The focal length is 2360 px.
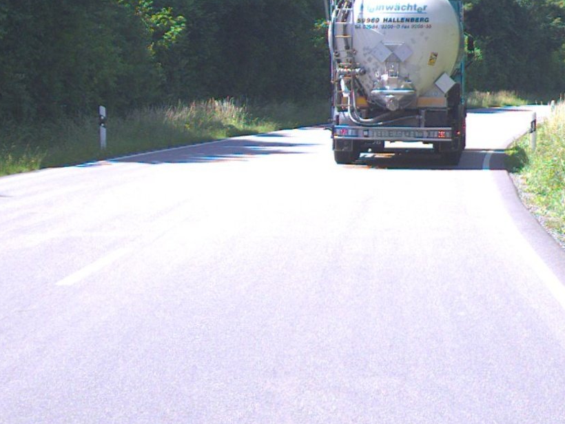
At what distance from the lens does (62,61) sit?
63919 mm

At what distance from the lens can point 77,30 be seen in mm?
62997

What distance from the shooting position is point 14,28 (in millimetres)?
50190

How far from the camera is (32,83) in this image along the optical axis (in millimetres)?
58763

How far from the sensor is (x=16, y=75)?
5790 centimetres

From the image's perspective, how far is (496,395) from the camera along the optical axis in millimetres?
11842

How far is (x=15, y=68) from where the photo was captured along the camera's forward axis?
58.0 meters

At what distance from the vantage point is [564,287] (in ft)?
59.6

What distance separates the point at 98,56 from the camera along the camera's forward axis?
220ft
